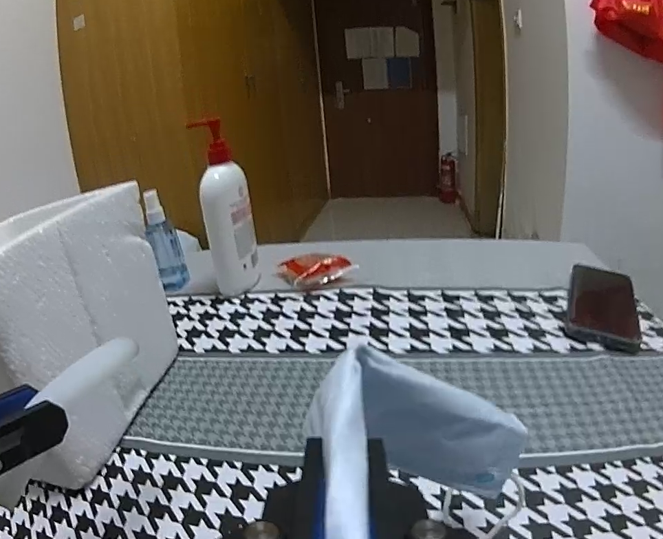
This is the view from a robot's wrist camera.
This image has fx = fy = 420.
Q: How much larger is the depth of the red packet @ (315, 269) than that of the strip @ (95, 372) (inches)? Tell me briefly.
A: It's 12 in farther away.
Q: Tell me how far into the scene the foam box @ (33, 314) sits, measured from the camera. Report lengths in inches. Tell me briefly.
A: It's about 8 in away.
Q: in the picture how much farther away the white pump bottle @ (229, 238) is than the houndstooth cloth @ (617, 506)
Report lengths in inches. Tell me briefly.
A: The white pump bottle @ (229, 238) is farther by 11 in.
